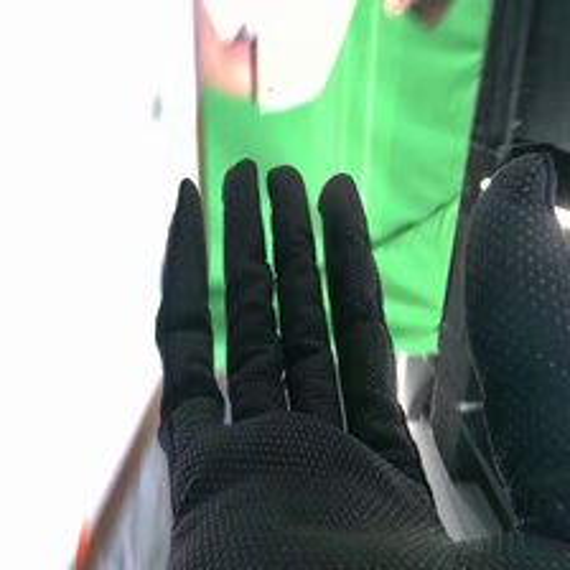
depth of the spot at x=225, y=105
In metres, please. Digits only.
1.38
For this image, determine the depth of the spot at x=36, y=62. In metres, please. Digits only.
0.17
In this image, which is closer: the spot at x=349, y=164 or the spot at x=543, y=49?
spot at x=349, y=164
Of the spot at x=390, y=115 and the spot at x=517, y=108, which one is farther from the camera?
spot at x=517, y=108
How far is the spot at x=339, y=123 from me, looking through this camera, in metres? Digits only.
1.37
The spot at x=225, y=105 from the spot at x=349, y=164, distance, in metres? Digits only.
0.62
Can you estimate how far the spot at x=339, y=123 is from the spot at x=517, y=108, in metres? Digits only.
1.93
